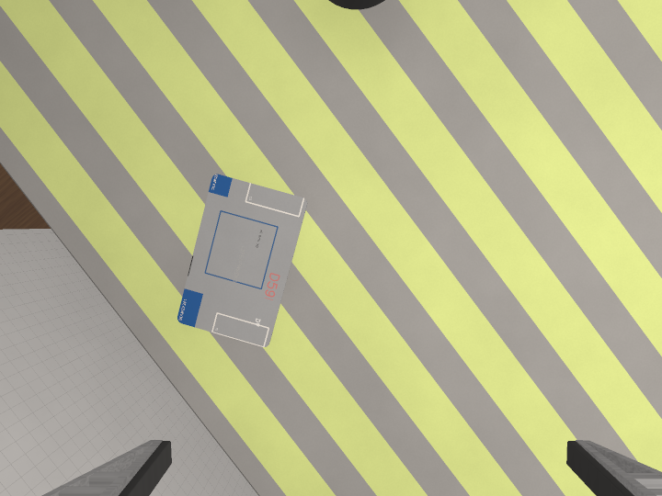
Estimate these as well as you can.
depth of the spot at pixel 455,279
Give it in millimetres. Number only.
198
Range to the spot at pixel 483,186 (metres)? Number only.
0.194
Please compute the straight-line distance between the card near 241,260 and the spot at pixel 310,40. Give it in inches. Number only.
4.8
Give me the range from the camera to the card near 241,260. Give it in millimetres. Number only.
202
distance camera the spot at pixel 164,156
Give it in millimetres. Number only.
201
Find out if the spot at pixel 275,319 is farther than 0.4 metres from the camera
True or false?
False.
